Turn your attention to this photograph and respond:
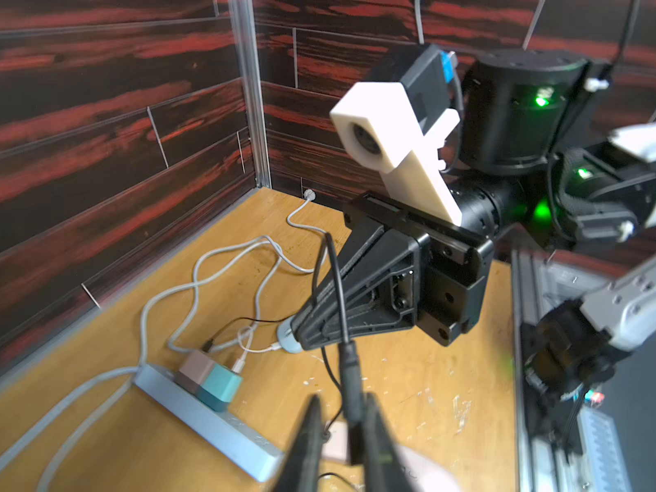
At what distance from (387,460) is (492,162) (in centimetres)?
17.6

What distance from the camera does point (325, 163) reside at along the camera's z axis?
0.739 metres

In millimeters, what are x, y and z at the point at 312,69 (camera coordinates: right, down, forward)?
(-34, -369, 624)

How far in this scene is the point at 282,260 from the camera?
2.001 ft

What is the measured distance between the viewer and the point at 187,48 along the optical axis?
1.792 ft

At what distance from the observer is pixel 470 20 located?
0.470m

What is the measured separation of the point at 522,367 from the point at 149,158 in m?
0.752

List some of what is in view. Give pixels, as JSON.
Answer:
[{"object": "pale blue mouse", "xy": [287, 338]}]

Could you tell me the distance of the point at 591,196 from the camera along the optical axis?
0.179 meters

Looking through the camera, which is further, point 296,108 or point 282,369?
point 296,108

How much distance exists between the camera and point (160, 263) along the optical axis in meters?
0.596

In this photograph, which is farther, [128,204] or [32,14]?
[128,204]

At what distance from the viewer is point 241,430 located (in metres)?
0.346

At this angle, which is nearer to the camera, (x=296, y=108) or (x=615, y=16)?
(x=615, y=16)

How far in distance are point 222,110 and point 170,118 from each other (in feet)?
0.478

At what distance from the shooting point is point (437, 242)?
0.509 ft

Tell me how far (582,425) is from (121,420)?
2.141ft

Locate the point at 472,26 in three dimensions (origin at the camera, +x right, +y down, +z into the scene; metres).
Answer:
(0.249, -0.355, 0.474)
